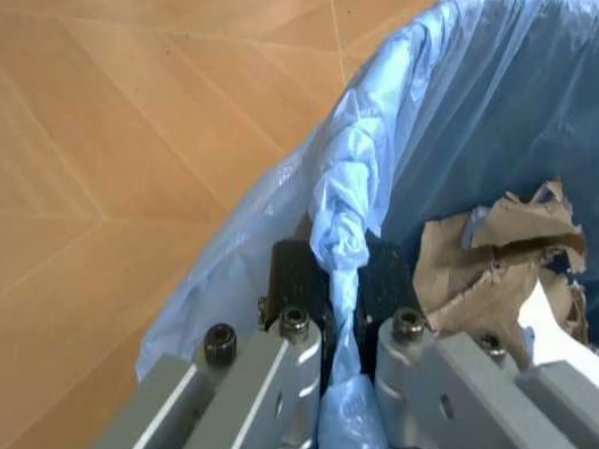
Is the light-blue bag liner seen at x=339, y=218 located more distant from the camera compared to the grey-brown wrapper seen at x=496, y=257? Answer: Nope.
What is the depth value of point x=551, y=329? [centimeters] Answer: 17.4 cm.
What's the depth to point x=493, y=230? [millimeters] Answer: 198 mm.
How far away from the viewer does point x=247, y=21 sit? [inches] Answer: 34.3 in.
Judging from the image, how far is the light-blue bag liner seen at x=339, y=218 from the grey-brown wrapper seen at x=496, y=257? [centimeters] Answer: 14.3 cm.
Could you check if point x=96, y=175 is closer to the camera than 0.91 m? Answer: Yep.
